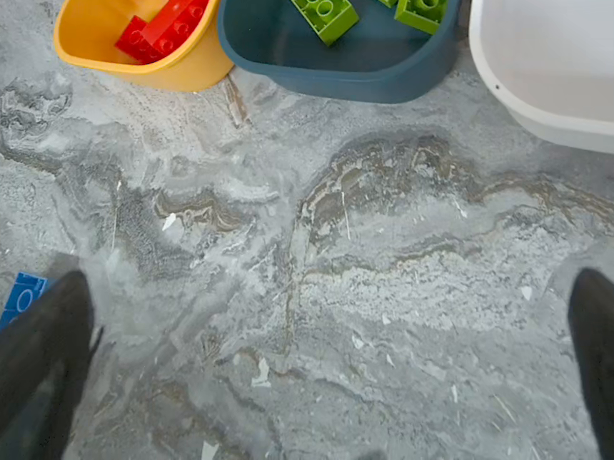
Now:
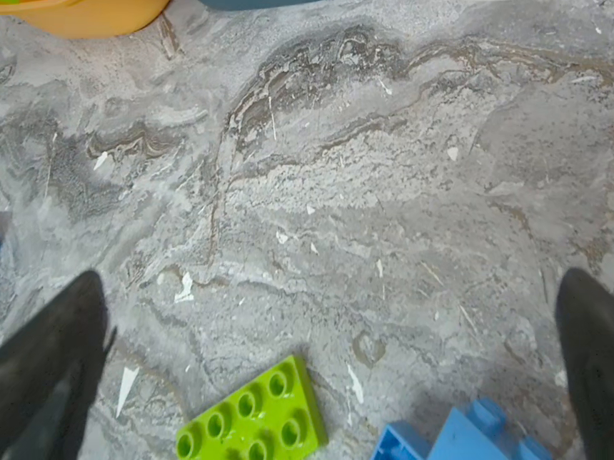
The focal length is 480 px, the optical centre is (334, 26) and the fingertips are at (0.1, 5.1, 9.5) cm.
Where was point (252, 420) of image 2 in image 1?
out of view
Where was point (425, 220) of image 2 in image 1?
[499, 354]
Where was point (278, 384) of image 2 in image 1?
out of view
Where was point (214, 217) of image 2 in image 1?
[289, 307]
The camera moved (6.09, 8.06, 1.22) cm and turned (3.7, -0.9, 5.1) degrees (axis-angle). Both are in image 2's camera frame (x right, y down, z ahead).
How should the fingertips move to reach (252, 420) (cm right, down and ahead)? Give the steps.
Same point in image 1: out of view, so can't triangulate
Depth: about 20.4 cm
Right of the camera: about -3.5 cm
Down from the camera: about 15.7 cm
Offset = (right, down, depth) - fingertips = (-3.5, 15.7, 20.4) - (0.1, 5.1, 9.5) = (-3.6, 10.6, 10.9) cm
Is that point where the fingertips would close? no
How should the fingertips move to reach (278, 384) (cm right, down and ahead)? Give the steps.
Same point in image 1: out of view, so can't triangulate
Depth: about 20.5 cm
Right of the camera: about -2.4 cm
Down from the camera: about 14.3 cm
Offset = (right, down, depth) - fingertips = (-2.4, 14.3, 20.5) - (0.1, 5.1, 9.5) = (-2.5, 9.2, 11.0) cm
Is that point where the fingertips would close? no
